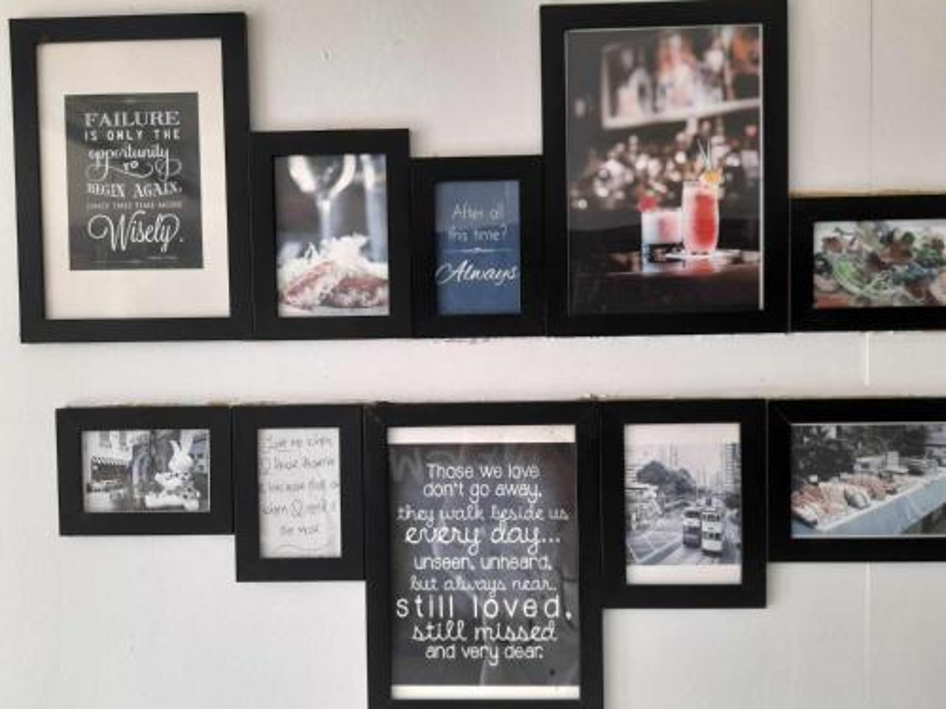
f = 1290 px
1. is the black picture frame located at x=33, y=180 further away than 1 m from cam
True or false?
True.
